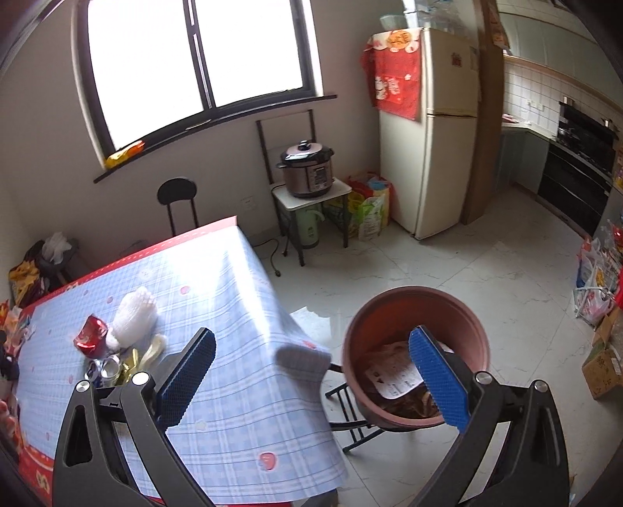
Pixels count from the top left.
Q: Of the point at (256, 195) and the point at (175, 136), which sits deeper in the scene?
A: point at (256, 195)
Q: Of the point at (346, 173) and the point at (474, 138), which sits deeper in the scene?
A: point at (346, 173)
Q: Of the point at (373, 419) and the point at (124, 133), which sits deeper in the scene?
A: point at (124, 133)
Q: How far back from the lens is the point at (412, 273)? (in mm) Digits only.
A: 1351
Q: Could you work out the distance between the point at (474, 138) and the point at (412, 273)? (in mm) Digits only.
A: 1008
Q: What's the distance between the point at (175, 136) and the point at (346, 173)? (in mm) Digits only.
A: 1199
